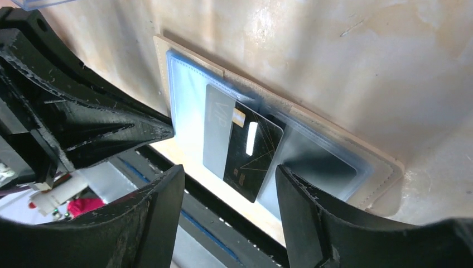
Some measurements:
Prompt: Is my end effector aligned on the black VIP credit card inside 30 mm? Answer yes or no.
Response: yes

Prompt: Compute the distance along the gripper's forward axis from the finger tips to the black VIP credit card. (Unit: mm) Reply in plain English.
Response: 18 mm forward.

